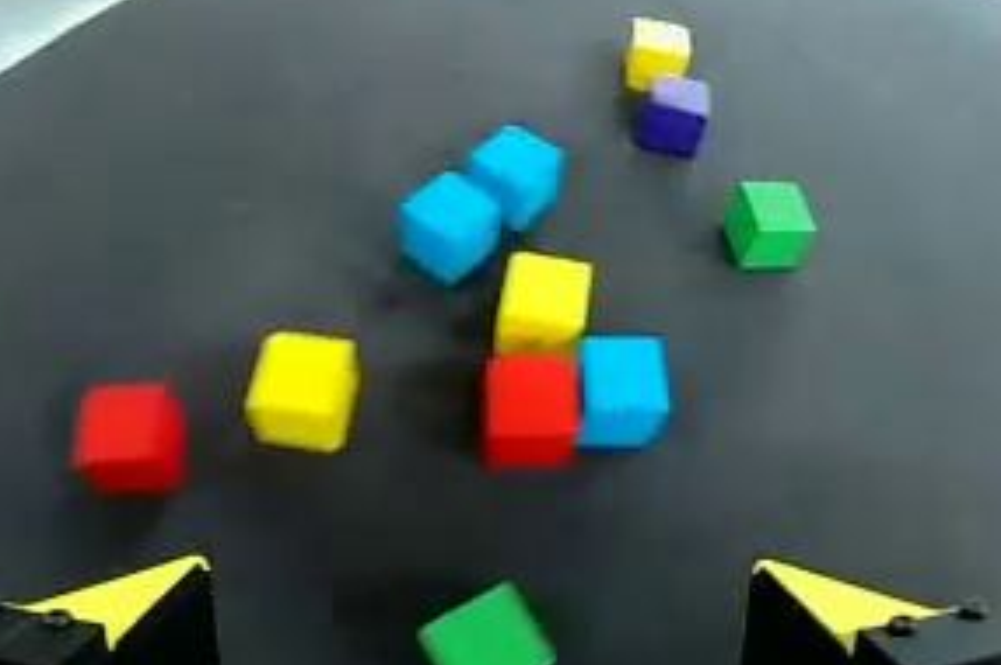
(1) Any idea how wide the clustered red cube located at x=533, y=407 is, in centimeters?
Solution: approx. 3 centimeters
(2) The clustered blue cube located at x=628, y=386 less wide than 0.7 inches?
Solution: nope
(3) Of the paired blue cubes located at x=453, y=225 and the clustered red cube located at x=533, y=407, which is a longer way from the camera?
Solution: the paired blue cubes
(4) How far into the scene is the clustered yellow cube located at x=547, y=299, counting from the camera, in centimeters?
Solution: approx. 28 centimeters
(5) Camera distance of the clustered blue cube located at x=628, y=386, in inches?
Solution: approx. 10 inches
